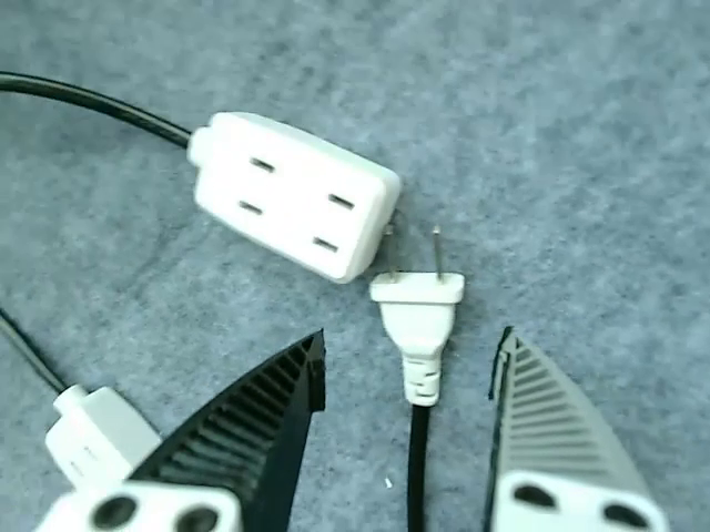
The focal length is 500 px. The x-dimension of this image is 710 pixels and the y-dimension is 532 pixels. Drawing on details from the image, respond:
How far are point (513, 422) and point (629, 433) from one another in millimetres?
70

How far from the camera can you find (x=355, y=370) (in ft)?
0.522

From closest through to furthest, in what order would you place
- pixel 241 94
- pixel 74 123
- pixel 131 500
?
pixel 131 500, pixel 241 94, pixel 74 123

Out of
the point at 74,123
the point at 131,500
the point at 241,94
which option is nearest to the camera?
the point at 131,500

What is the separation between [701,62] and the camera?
0.353ft

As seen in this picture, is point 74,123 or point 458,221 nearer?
point 458,221

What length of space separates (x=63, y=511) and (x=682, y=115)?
0.139 meters

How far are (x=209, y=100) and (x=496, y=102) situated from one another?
0.262 feet

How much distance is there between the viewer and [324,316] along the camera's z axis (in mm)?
157

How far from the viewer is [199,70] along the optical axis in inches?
5.61

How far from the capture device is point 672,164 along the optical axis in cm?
11.6

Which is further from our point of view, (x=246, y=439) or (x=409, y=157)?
(x=409, y=157)

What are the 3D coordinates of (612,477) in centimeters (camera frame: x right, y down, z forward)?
(4.0, 3.3, 7.8)

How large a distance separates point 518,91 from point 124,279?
14.1 cm

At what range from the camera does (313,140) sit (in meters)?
0.132

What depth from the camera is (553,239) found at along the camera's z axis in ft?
0.423

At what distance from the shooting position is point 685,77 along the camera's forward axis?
10.9cm

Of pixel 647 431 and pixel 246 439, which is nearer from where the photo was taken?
pixel 246 439

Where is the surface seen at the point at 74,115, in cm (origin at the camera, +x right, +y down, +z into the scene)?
(-9.0, -4.8, 16.2)

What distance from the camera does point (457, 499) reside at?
162 mm

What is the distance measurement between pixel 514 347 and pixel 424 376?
0.036m

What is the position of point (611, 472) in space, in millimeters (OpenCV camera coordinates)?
(41, 33, 79)

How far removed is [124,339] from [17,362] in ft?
0.197
